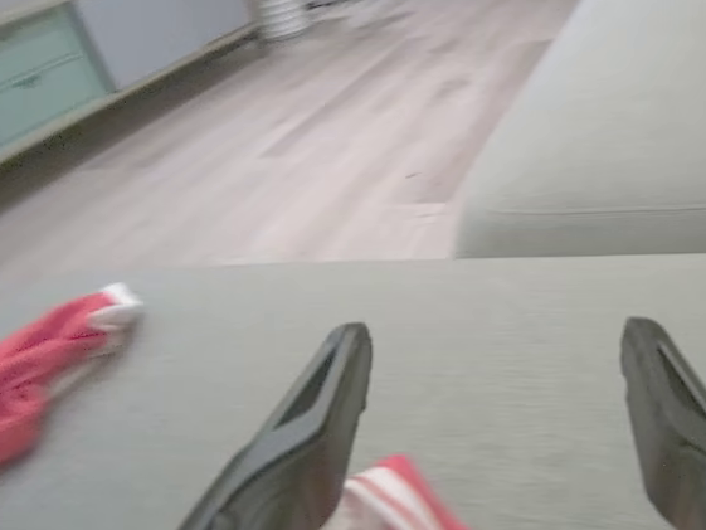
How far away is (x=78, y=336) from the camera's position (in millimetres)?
463

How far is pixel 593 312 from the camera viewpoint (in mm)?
349

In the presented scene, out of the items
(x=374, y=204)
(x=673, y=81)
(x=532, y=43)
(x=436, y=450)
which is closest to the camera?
(x=436, y=450)

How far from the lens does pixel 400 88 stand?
7.083 ft

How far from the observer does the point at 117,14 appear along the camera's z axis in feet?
8.002

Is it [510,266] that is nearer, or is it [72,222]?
[510,266]

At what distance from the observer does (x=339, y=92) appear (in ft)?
7.628

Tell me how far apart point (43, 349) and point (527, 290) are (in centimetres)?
31.8

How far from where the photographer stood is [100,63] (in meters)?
2.397

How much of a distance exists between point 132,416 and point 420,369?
0.599 ft

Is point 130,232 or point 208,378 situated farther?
point 130,232

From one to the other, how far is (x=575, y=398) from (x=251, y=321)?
24.9 centimetres

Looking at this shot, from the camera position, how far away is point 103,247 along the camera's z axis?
170.7 centimetres

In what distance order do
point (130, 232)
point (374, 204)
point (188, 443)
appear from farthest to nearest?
point (130, 232)
point (374, 204)
point (188, 443)

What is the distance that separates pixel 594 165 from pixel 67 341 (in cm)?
45.7

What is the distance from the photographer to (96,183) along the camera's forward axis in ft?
7.141

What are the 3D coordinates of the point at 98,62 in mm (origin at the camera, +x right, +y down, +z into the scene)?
(-858, -698, 2392)

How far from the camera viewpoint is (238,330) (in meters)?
0.456

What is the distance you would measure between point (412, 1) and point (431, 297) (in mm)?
3332

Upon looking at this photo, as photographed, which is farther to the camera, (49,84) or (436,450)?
(49,84)

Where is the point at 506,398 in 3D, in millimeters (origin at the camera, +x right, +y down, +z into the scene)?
(79, 70, 311)

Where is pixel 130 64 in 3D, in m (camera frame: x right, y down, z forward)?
(-0.792, -0.727, 2.504)

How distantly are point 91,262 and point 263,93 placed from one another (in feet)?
3.779
